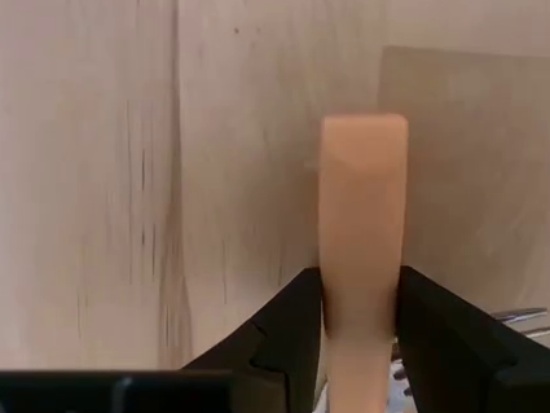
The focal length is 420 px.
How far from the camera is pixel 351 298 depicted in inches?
3.84

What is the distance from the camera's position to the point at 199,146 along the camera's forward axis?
0.104 meters

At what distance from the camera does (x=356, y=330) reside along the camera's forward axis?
3.95 inches

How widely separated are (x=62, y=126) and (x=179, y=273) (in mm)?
45

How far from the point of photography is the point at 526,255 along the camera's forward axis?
10.3cm

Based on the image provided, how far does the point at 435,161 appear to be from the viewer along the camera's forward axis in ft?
0.325

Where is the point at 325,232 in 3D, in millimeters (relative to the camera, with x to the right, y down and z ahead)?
(12, 6, 94)

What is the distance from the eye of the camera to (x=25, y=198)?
0.112 m

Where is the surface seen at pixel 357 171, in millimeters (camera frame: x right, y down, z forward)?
(18, -7, 89)

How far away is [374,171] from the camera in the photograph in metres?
0.088

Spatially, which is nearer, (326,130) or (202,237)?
(326,130)

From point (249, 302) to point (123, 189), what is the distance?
0.043m

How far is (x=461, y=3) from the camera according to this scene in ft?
0.293

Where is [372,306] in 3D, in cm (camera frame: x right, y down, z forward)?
(2.3, 2.4, 9.7)

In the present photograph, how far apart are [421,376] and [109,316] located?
3.25 inches

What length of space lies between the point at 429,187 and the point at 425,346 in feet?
0.130

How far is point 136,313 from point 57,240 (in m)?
0.028

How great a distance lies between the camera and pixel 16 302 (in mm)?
120

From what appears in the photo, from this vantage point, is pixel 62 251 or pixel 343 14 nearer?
pixel 343 14
